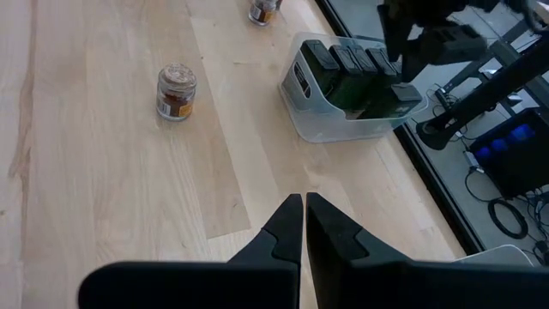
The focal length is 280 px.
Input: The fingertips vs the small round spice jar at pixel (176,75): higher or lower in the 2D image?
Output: lower
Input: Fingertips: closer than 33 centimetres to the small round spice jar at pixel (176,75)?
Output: yes
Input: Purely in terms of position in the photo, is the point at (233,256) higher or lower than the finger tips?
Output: lower
